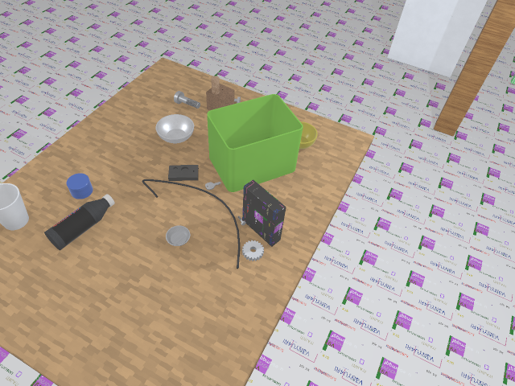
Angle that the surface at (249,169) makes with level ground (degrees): 90
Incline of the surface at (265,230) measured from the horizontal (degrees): 90
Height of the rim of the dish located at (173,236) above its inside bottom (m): 0.012
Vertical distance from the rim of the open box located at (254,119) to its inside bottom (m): 0.151
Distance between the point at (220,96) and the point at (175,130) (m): 0.168
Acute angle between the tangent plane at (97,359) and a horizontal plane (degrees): 0
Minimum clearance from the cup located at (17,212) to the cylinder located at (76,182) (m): 0.100
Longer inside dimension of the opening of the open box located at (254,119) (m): 0.196
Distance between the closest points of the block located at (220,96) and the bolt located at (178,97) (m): 0.019
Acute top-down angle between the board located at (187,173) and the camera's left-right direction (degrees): 4
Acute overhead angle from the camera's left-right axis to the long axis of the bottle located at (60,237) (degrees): 51
